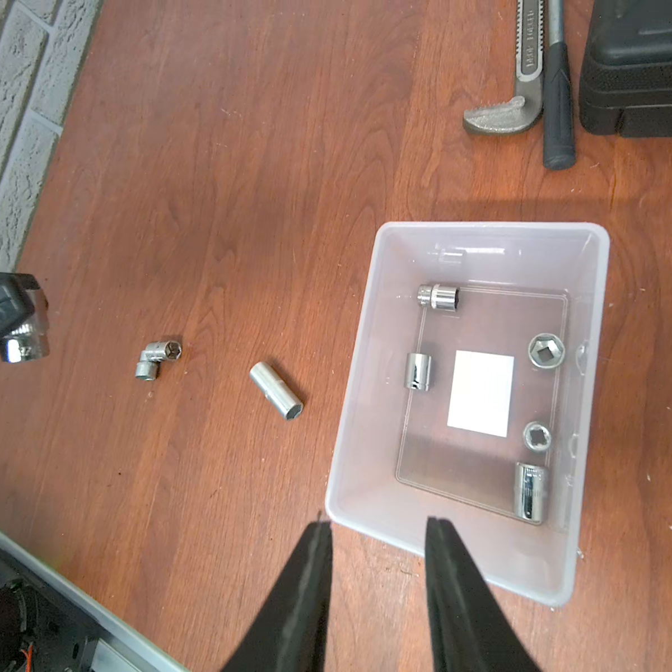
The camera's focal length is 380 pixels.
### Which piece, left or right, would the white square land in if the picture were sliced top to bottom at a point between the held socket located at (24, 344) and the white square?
Right

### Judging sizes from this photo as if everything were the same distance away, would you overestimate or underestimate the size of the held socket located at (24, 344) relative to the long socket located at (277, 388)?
Overestimate

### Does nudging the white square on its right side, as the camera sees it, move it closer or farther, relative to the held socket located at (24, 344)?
Closer

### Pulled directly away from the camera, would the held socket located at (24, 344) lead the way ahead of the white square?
No

